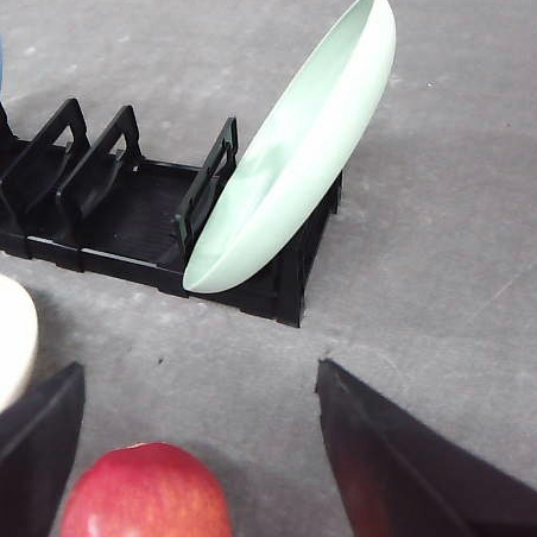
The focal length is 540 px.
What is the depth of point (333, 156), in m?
0.24
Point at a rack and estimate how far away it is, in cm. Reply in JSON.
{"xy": [82, 204], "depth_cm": 40.8}
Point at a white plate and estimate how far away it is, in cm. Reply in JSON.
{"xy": [309, 136], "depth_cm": 23.7}
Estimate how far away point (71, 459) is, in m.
0.11
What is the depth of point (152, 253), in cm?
41.1
